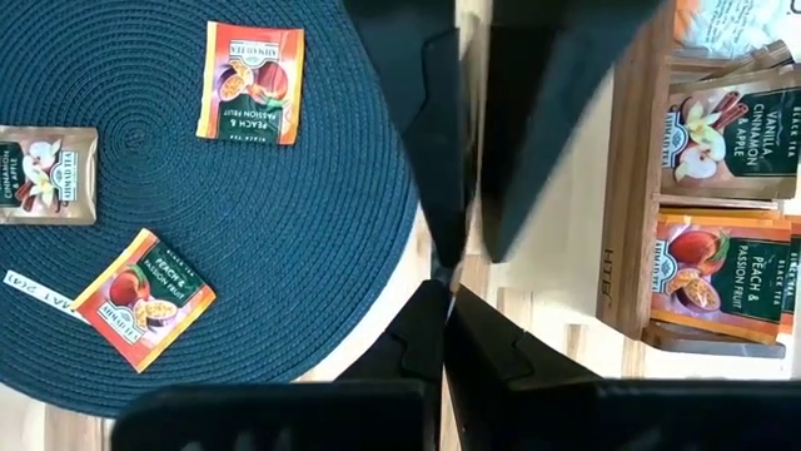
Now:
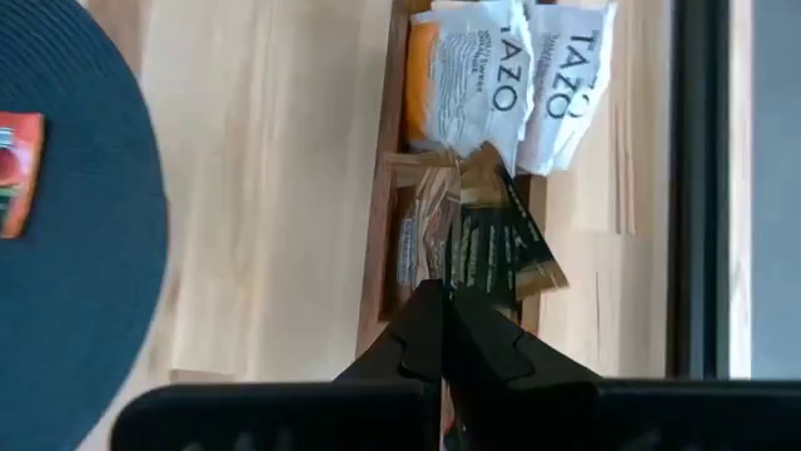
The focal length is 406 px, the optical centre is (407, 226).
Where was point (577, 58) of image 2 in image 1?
out of view
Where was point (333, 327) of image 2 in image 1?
[572, 212]
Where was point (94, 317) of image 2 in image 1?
[364, 211]
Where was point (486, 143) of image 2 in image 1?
[774, 43]
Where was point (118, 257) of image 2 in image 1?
[381, 158]
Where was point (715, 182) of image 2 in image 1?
out of view
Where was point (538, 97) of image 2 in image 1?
out of view
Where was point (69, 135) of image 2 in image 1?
[323, 49]
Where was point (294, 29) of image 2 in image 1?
out of view
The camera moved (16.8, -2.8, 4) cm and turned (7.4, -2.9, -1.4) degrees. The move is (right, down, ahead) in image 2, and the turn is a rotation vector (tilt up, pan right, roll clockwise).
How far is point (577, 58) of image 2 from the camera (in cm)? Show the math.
Same point in image 1: out of view, so can't triangulate
Depth ≈ 15.8 cm
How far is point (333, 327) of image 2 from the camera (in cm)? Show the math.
Same point in image 1: (572, 212)
Lens distortion: small
Without the rotation = (572, 212) rotated by (-7.4, 2.9, 1.4) degrees = (597, 269)
Shift in x = 597 - 333 = 264 px
Pixels from centre = 597 - 407 = 190 px
Depth = (focal length * move right - pixels from centre * move ahead) / shift = (406 * 16.8 - 190 * 4) / 264 = (6820.8 - 760) / 264 = 6060.8 / 264 = 23.0 cm
